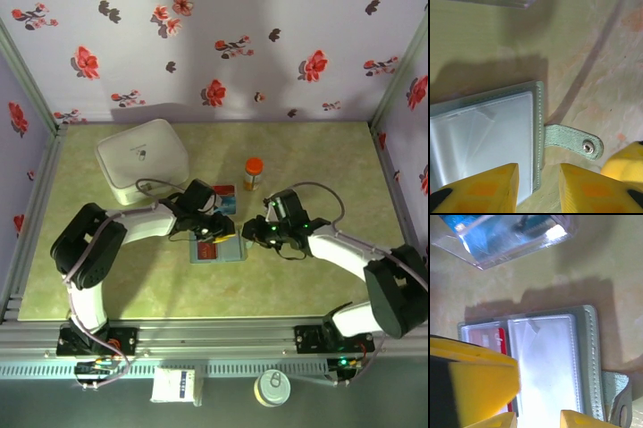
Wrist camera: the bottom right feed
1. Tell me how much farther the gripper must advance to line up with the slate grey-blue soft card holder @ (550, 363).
That'd be 2.6 inches.
